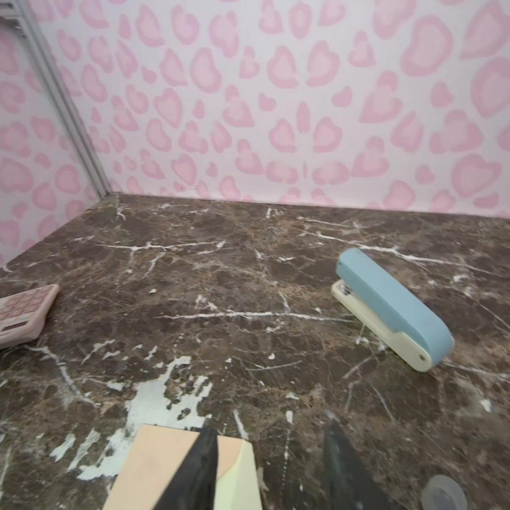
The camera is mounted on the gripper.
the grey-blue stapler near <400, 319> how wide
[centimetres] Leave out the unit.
6.3
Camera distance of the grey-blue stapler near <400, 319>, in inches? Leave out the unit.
11.9
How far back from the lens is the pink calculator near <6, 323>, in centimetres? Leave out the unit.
40.7
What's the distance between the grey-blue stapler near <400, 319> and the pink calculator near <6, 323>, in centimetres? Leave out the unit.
52.4
